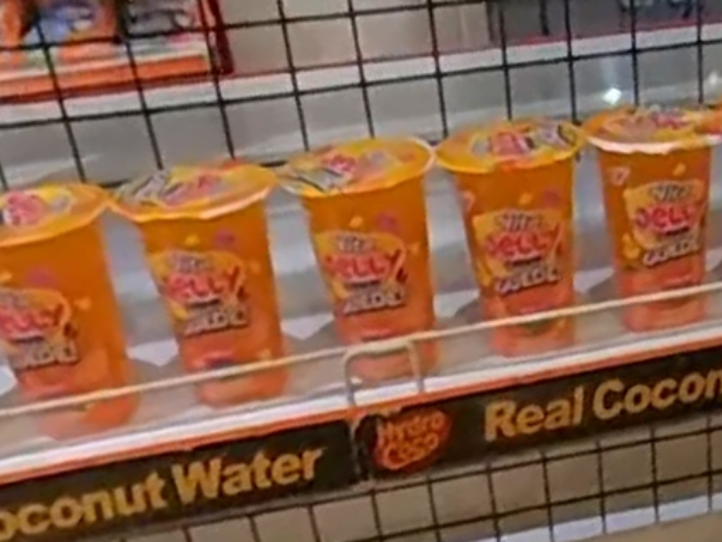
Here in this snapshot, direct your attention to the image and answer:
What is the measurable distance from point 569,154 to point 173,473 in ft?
0.765

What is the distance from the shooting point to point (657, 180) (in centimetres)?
51.7

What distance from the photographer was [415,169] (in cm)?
51.8

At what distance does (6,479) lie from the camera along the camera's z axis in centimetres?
52.7

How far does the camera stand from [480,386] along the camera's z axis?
516mm

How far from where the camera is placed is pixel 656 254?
0.534 m

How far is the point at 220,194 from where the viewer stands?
0.515 m

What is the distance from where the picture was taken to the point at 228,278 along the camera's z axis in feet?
1.735

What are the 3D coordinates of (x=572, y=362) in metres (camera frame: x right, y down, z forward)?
(0.100, 0.044, 0.516)

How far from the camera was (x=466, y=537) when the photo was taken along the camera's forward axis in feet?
3.253

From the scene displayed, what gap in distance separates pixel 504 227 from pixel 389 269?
5.8 centimetres

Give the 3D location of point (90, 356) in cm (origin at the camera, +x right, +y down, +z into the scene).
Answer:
(-12.1, 4.1, 54.9)

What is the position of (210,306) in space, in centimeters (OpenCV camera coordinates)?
(-6.6, 1.7, 53.3)

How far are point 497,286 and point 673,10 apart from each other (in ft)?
1.290

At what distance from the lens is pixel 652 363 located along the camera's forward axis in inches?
20.40

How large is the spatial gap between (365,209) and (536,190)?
0.259 ft
